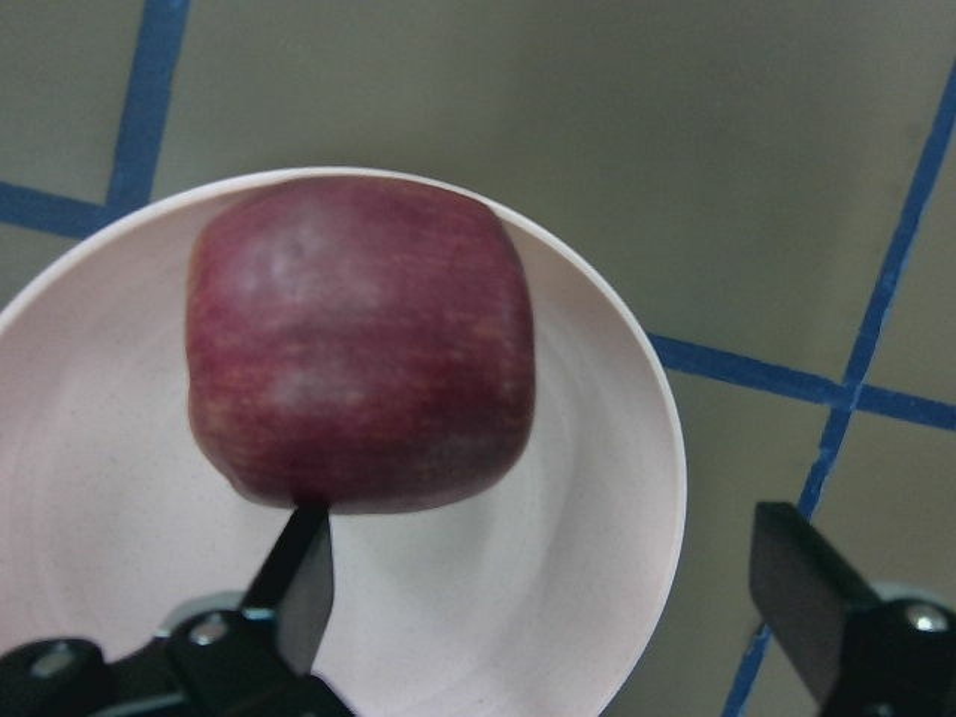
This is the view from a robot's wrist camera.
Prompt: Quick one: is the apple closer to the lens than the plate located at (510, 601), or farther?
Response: Closer

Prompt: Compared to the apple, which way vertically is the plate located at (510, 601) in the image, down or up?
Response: Down

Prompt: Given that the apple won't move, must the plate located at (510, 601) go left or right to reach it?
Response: Left

